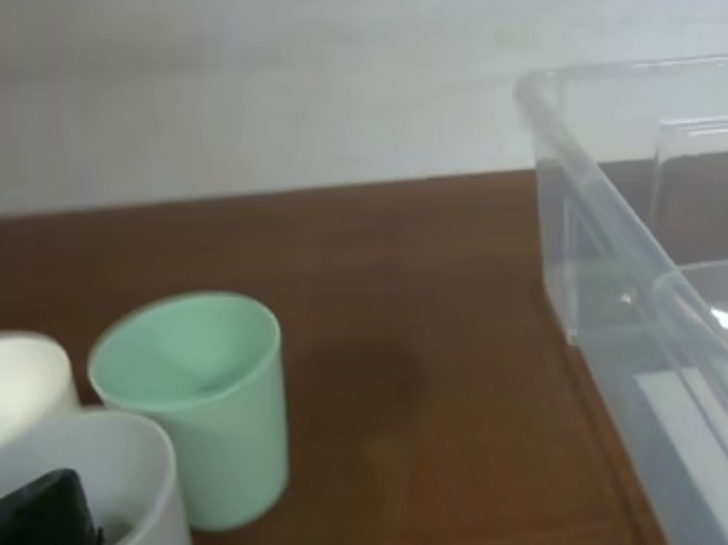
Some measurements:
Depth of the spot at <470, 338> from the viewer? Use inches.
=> 16.2 in
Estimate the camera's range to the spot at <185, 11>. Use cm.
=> 56.5 cm
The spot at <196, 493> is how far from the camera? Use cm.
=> 29.1 cm
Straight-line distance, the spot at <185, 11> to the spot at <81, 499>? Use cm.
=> 53.5 cm
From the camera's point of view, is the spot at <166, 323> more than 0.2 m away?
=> yes
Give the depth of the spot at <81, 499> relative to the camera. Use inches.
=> 3.9 in
